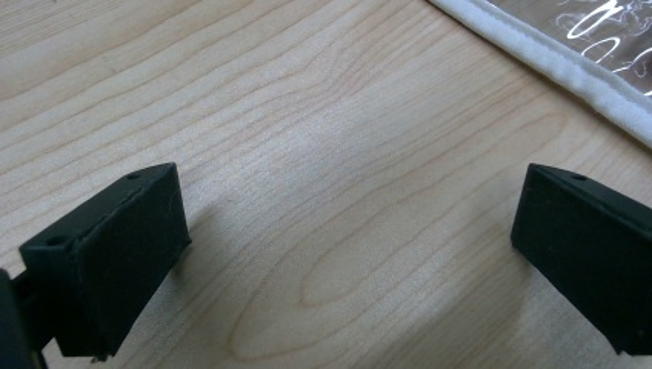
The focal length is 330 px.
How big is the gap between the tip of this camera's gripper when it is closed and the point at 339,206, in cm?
1.5

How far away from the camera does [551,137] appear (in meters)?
0.11

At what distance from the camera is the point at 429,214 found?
9.8 centimetres

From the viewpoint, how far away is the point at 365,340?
0.08 metres

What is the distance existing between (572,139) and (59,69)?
17.6 cm

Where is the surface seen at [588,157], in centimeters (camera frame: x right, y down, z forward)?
(8.3, -0.9, 10.5)

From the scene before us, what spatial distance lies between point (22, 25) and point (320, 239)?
13.6 centimetres

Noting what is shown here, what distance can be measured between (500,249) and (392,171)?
3.8cm

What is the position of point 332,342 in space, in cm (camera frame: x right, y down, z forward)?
(0.2, 4.0, 8.4)

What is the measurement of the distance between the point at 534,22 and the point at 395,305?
118 millimetres

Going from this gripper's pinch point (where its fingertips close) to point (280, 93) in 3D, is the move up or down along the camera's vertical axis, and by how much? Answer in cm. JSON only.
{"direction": "up", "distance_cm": 2.6}

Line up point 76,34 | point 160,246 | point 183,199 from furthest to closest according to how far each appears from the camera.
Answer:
1. point 76,34
2. point 183,199
3. point 160,246

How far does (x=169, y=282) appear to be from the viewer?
89mm

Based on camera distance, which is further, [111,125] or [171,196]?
[111,125]

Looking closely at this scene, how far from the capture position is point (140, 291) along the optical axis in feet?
0.23

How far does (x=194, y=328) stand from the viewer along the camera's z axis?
85 millimetres

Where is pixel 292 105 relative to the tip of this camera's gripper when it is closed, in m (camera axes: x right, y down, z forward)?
(-0.016, -0.022, 0.004)

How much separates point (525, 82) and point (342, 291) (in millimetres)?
96

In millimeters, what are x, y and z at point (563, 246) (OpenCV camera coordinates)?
(48, 12, 67)

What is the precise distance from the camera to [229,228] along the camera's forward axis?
3.76 inches

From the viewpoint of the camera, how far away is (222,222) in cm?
9.6

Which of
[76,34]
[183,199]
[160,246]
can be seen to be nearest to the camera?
[160,246]

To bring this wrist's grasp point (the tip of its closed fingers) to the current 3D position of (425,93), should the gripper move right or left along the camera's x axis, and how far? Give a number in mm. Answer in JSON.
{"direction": "right", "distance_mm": 29}

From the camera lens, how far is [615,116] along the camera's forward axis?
0.344ft

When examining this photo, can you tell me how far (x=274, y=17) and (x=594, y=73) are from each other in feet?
0.36

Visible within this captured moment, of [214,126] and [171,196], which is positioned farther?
[214,126]

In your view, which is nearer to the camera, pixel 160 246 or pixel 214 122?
pixel 160 246
